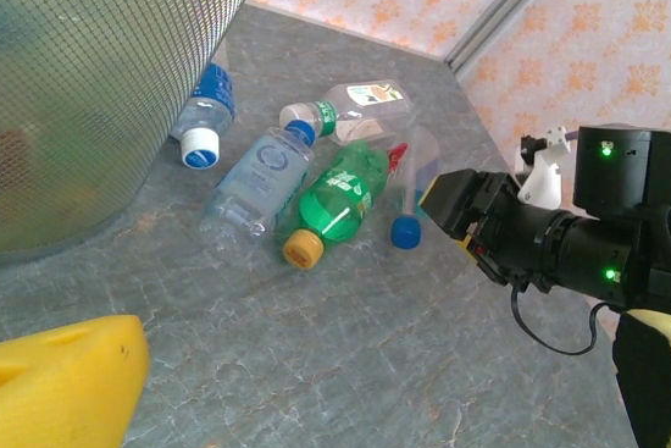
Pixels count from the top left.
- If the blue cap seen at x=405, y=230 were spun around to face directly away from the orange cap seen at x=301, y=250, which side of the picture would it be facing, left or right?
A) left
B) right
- B) right
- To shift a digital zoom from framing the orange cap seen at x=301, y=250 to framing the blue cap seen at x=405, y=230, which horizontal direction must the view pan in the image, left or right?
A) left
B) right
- B) right
